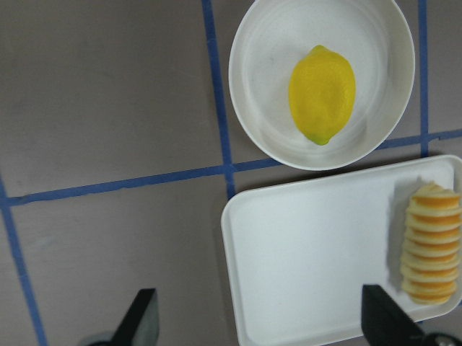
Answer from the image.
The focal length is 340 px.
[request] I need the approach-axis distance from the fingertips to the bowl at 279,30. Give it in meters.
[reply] 0.205 meters
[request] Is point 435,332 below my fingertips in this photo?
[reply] Yes
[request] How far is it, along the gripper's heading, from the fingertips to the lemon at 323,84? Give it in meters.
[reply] 0.160 meters
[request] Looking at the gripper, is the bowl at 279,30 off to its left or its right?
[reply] Right
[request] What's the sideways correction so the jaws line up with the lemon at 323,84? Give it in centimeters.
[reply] Right 7.0 centimeters
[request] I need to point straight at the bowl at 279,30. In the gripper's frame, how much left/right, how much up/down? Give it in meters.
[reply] Right 0.036 meters; up 0.182 meters
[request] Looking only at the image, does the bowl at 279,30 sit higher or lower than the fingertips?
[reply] Higher
